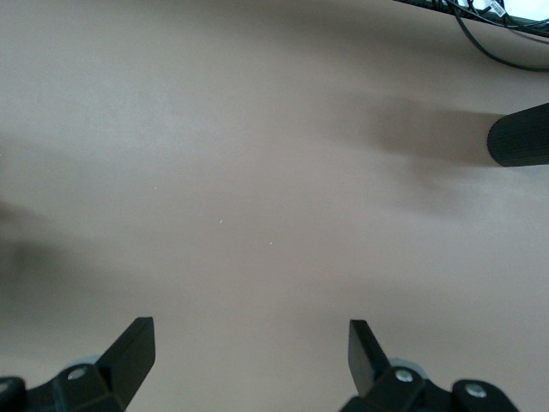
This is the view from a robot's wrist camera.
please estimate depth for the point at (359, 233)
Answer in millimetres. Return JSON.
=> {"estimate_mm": 609}
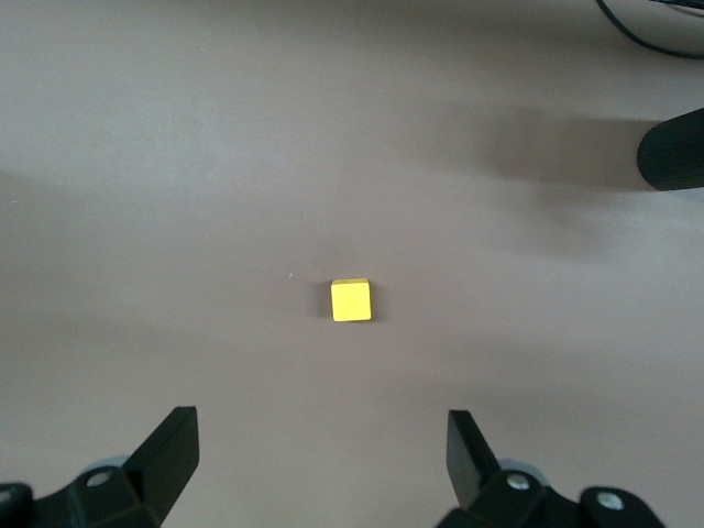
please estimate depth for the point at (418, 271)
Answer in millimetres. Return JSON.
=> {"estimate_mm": 604}
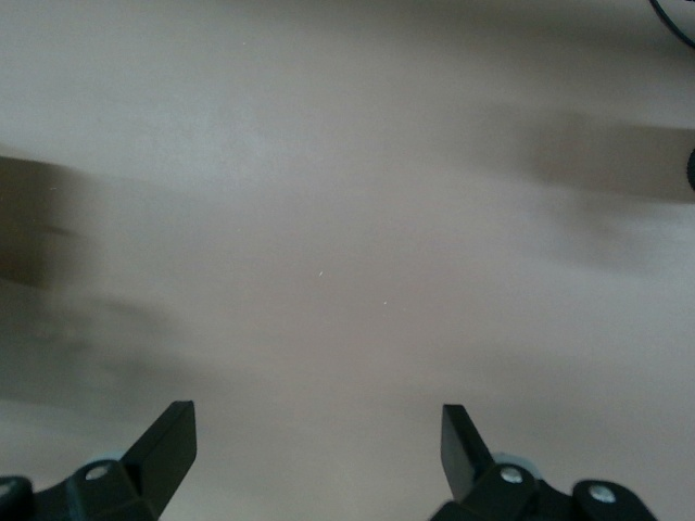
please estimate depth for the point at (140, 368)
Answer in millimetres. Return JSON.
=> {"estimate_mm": 617}
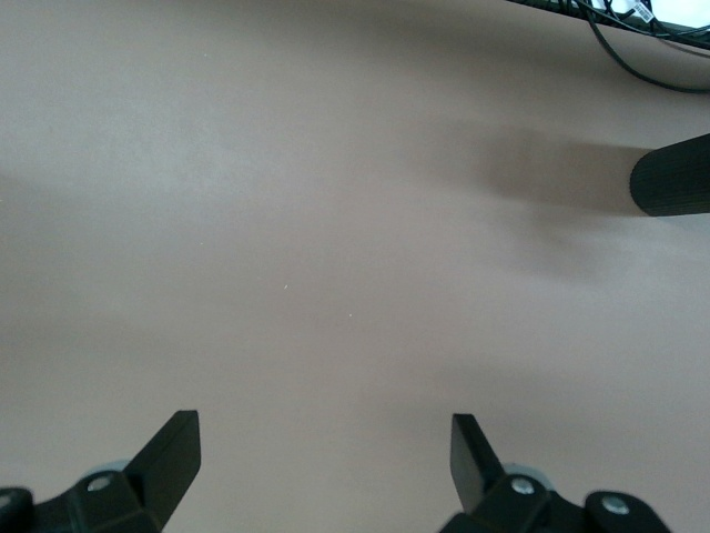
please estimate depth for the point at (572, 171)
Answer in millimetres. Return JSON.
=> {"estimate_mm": 602}
